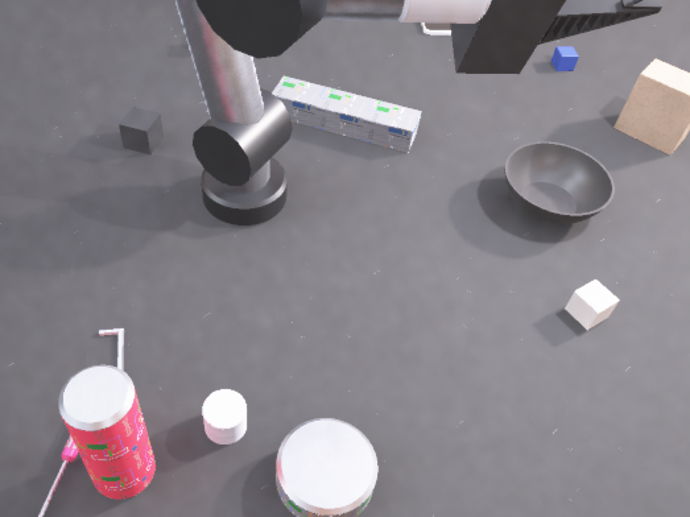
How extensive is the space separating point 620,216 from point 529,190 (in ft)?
0.366

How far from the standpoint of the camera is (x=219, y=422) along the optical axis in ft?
1.896

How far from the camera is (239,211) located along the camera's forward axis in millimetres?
752

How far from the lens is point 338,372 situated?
0.660 meters

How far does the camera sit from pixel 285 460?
22.02 inches

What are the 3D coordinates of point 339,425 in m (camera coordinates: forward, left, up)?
(0.585, 0.005, -0.144)

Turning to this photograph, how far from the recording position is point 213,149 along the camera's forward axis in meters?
0.708

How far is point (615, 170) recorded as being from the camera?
0.898m

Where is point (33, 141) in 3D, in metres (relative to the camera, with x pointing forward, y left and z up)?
(0.835, 0.394, 0.148)

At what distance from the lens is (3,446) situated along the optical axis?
0.577 m

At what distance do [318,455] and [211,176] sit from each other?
14.09 inches

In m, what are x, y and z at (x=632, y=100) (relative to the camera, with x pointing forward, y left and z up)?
(0.918, -0.378, 0.208)

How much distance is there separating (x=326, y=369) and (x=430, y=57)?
1.894 feet

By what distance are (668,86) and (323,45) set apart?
0.477 metres

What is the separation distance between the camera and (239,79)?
0.664 m

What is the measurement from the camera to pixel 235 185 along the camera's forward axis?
72.9 centimetres
